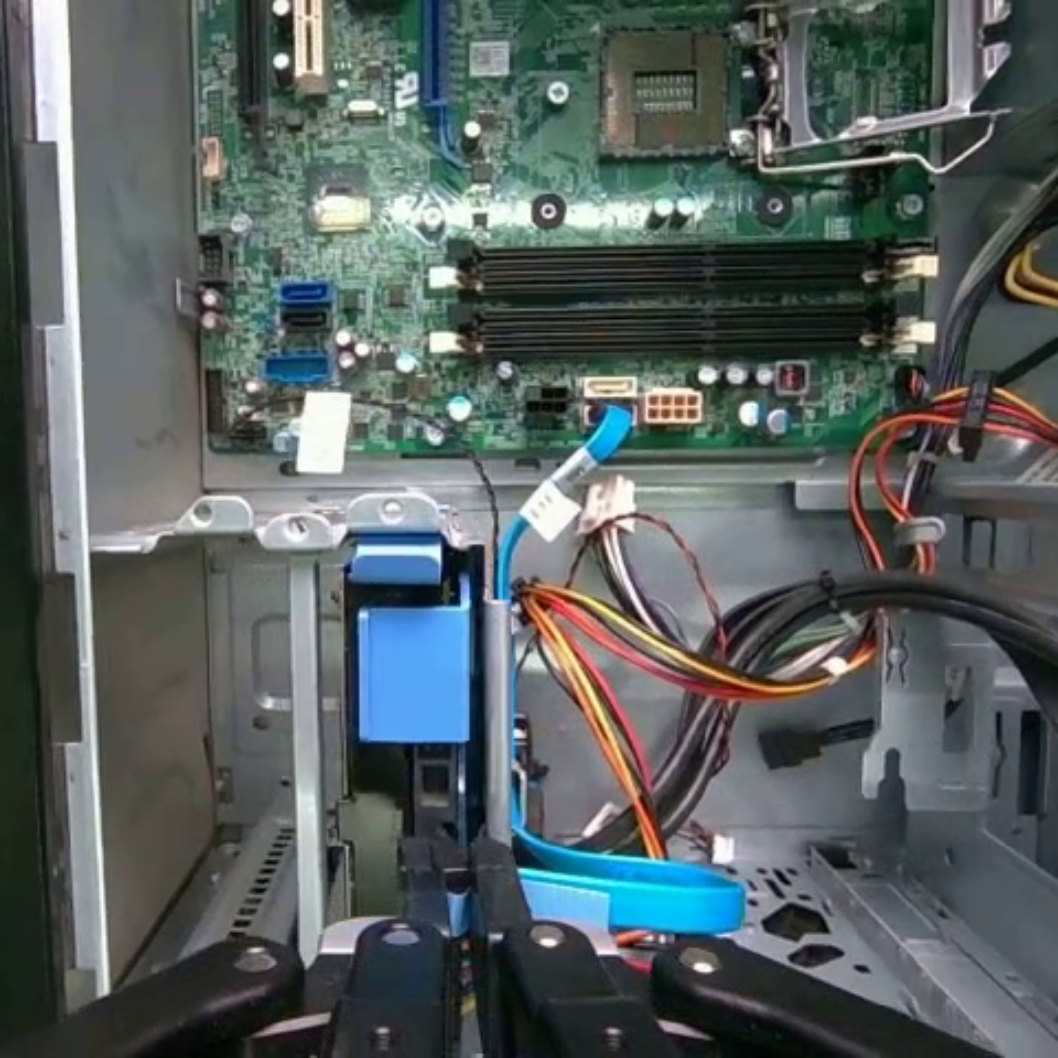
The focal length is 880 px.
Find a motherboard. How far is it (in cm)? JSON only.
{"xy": [497, 219], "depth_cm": 29.4}
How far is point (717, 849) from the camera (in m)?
0.32
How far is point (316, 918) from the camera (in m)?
0.17
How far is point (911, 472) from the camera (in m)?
0.28
